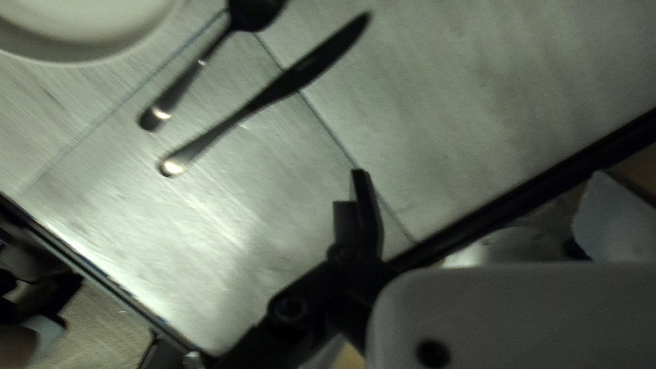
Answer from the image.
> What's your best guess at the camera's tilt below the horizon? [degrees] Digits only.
63
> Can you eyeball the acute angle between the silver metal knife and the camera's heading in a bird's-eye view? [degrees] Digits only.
59
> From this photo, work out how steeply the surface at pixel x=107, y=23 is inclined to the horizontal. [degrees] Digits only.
3
